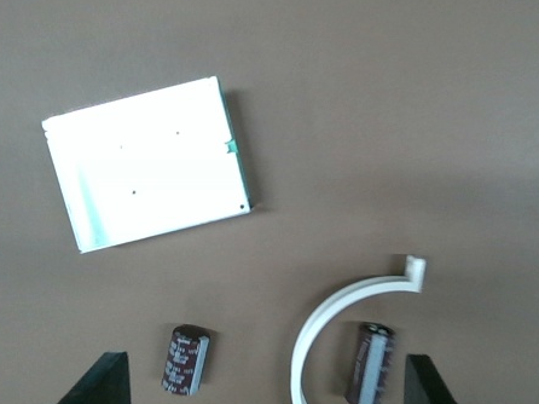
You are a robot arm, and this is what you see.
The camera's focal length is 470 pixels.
The capacitor at 185,358 width, in millimetres? Answer in JSON.
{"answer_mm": 30}
How long is the capacitor at 185,358, measured along its longest visible side, in millimetres? Answer in JSON.
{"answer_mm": 53}
Checking: how far is the capacitor at 185,358 from my camera right now, in millimetres? Answer in JSON.
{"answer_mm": 358}
